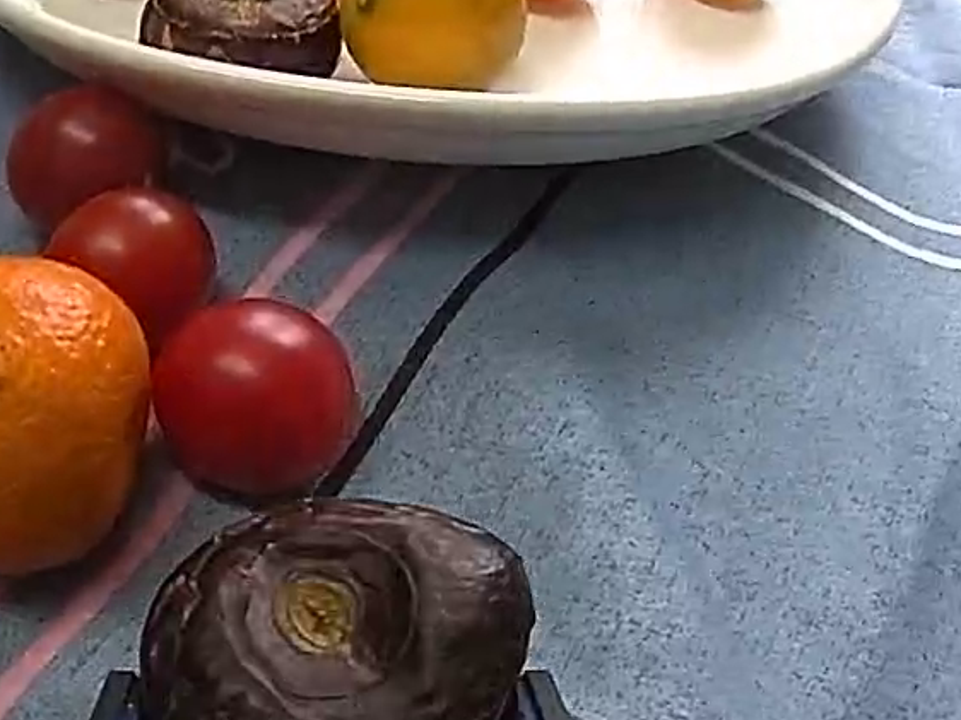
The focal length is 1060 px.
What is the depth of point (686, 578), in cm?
15.1
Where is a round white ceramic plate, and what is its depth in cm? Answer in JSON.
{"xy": [635, 60], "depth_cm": 23.0}
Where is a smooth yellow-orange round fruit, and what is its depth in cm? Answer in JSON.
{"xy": [17, 361], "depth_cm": 13.1}
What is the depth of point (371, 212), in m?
0.206
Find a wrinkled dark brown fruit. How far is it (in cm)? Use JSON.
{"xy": [330, 662], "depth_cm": 11.2}
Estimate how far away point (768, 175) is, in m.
0.218
